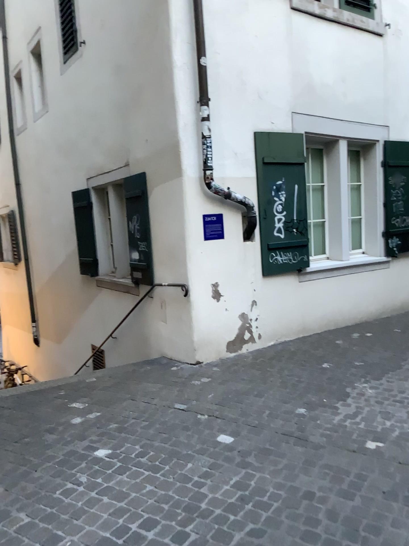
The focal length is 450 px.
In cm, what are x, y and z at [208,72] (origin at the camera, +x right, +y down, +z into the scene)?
(5, -202, 471)

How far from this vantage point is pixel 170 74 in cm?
466

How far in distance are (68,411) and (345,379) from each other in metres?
2.44

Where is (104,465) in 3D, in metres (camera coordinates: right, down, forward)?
(-0.61, 1.22, 2.81)

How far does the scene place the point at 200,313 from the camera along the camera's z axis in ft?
15.9

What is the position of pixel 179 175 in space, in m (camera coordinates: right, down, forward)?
(-0.26, -0.97, 4.78)

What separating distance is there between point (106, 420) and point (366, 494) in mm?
1951

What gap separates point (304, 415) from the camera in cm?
340

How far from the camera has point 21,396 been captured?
13.9 feet

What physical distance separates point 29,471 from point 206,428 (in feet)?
3.90

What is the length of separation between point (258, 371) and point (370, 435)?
1.56 m

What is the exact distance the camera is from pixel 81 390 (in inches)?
169

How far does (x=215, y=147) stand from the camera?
4777 millimetres

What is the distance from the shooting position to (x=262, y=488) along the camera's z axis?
2490mm

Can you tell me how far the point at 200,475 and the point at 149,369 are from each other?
7.29ft

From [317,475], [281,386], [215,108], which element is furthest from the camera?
[215,108]

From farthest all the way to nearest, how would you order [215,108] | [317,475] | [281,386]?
[215,108] > [281,386] > [317,475]

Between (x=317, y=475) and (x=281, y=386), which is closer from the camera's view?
(x=317, y=475)

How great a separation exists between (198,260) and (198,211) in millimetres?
519

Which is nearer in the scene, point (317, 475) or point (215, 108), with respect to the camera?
point (317, 475)

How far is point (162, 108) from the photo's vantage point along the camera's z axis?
4930 mm

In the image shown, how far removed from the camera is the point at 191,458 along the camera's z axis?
2.84 meters
